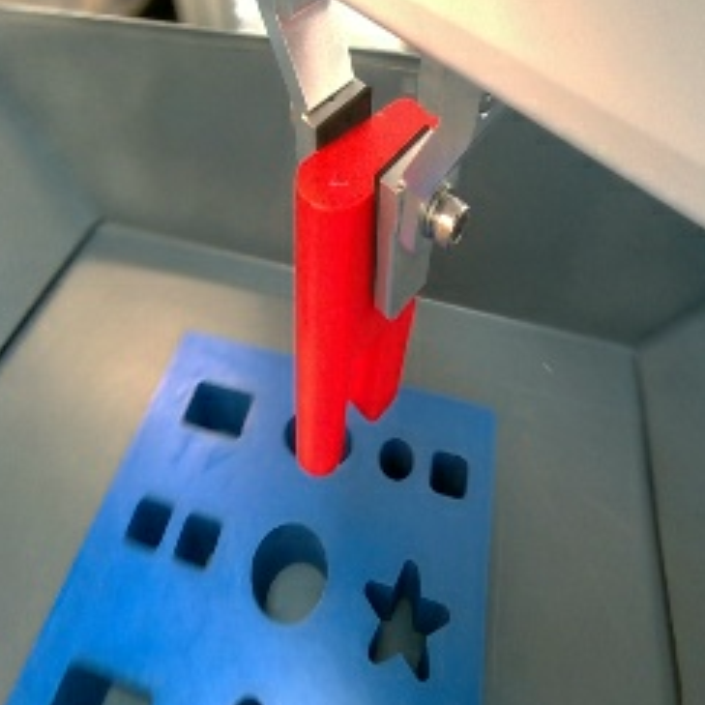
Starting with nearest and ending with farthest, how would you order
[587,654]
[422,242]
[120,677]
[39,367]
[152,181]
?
[422,242] → [120,677] → [587,654] → [39,367] → [152,181]

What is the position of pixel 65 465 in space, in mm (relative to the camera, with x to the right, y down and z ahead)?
(-220, 65, 339)

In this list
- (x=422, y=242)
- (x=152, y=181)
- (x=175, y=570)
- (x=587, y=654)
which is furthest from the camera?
(x=152, y=181)

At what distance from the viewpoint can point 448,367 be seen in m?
0.382

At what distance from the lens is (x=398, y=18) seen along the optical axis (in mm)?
78

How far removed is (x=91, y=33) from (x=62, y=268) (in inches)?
6.78

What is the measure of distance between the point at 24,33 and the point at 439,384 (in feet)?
1.431

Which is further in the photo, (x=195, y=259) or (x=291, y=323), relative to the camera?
(x=195, y=259)

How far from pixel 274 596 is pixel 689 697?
24.3 cm

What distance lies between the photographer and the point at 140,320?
411 millimetres

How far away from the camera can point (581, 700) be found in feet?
0.866

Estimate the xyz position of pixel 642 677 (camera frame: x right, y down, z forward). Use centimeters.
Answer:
(17.2, 14.5, 27.0)

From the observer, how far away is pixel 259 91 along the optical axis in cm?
36.3

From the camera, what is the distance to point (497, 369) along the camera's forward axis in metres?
0.381

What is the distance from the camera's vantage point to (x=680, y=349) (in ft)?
1.151

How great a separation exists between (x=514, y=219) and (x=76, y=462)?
14.71 inches

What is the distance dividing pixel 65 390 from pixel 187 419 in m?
0.148

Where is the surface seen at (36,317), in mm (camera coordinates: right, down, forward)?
(-297, -25, 415)

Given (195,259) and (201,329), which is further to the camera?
(195,259)

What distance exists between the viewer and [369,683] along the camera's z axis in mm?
225

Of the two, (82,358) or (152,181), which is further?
(152,181)

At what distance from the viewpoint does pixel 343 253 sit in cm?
12.2
